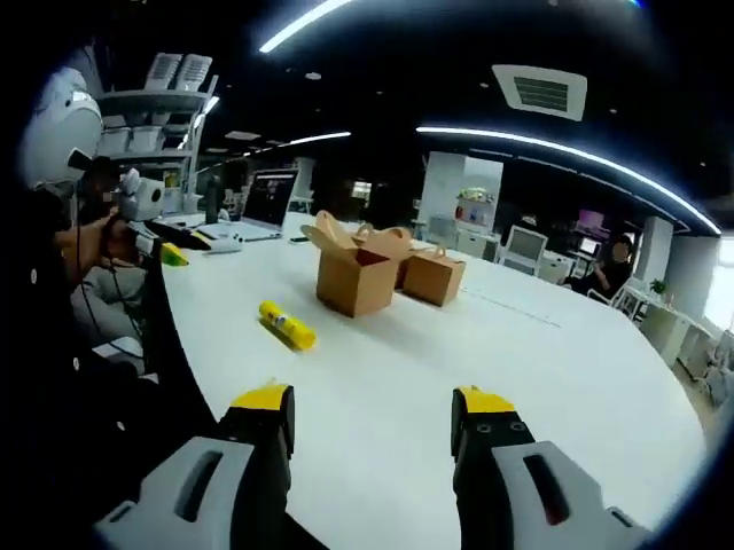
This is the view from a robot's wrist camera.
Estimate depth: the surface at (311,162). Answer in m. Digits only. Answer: 5.33
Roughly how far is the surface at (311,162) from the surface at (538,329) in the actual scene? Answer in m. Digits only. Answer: 6.02
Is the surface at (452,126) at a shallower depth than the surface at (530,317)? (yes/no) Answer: no
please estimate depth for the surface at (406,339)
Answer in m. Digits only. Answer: 0.33
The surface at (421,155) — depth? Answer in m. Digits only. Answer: 4.84
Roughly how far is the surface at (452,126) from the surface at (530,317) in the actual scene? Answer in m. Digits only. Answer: 4.01
